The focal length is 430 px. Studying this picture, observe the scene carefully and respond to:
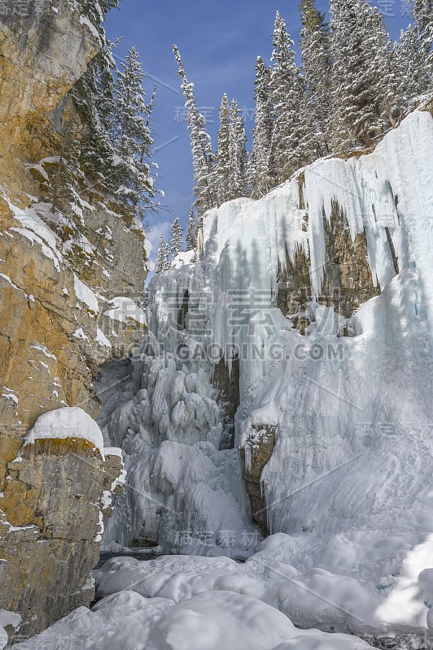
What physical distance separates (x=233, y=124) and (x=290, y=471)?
22321 mm

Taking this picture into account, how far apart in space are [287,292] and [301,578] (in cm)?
954

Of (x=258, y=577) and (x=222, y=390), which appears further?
(x=222, y=390)

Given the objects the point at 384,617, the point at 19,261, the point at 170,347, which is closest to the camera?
the point at 384,617

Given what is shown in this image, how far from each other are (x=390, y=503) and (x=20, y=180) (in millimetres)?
9979

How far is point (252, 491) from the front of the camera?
40.7 feet

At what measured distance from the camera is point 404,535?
7.88 meters

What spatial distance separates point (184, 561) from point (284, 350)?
23.2 ft

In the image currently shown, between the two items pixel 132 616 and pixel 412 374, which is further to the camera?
pixel 412 374

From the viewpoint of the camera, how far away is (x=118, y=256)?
10.6 metres

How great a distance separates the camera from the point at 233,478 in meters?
13.6

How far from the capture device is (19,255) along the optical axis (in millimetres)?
7086

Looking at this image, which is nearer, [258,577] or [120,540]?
[258,577]

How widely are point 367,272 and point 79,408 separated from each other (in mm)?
10191

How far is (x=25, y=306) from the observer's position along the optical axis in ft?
23.5

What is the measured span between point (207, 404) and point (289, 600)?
8.69 meters

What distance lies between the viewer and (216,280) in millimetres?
16781

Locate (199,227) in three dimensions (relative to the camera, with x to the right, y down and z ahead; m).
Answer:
(-0.83, -4.83, 21.12)

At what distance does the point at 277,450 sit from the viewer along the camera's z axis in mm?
12164

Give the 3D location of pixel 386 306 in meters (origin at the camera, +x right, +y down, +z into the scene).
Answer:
(4.92, -0.53, 12.32)

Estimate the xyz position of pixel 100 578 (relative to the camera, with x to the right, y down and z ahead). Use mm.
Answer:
(-2479, 5437, 9094)

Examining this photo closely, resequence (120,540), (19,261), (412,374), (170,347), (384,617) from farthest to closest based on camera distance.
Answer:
(170,347)
(120,540)
(412,374)
(19,261)
(384,617)

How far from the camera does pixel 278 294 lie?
49.3 ft
